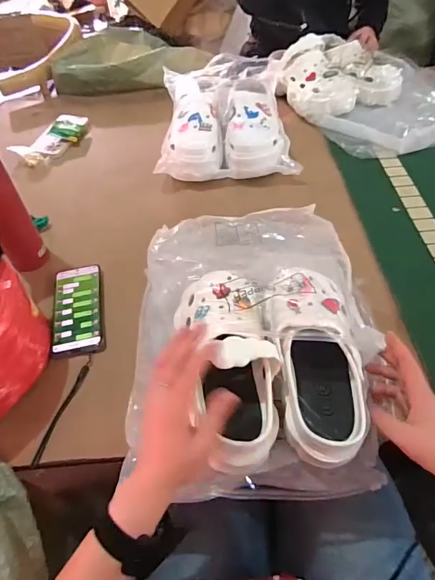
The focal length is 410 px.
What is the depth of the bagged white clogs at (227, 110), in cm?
90.1
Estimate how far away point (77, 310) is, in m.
0.645
